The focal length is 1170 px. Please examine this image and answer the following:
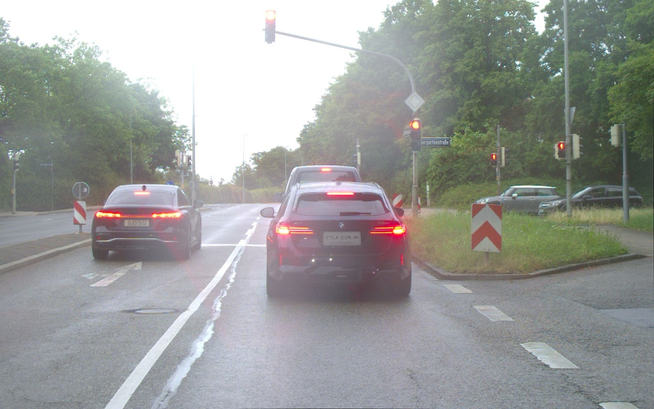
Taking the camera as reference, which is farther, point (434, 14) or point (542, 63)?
point (434, 14)

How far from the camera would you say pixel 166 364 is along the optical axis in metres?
9.75

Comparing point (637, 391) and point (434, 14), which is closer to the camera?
point (637, 391)

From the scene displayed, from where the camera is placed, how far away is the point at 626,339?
37.9 ft

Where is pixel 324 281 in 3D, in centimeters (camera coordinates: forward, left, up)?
(1453, 0, -100)

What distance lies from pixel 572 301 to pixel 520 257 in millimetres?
3792

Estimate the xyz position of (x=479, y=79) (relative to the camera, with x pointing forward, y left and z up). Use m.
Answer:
(68.73, -9.12, 7.05)

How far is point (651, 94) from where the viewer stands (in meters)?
30.9

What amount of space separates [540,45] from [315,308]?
50.7m

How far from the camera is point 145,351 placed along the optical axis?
10.5 m

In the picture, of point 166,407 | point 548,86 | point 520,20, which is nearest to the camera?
point 166,407

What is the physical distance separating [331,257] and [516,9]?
57.5 m

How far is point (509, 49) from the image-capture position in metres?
69.2

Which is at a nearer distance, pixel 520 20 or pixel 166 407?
pixel 166 407

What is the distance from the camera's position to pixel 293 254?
47.6 ft

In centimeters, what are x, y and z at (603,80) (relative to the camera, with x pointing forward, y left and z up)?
(5763, -1377, 585)

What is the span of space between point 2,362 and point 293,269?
502 centimetres

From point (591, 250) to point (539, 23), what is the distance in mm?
53041

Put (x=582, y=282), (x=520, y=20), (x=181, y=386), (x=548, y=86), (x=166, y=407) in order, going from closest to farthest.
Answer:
1. (x=166, y=407)
2. (x=181, y=386)
3. (x=582, y=282)
4. (x=548, y=86)
5. (x=520, y=20)

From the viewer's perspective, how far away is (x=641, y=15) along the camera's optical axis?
54071 millimetres

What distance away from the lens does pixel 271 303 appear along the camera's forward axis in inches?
576

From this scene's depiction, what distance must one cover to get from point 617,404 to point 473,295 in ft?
24.0

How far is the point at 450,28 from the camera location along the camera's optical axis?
235 ft
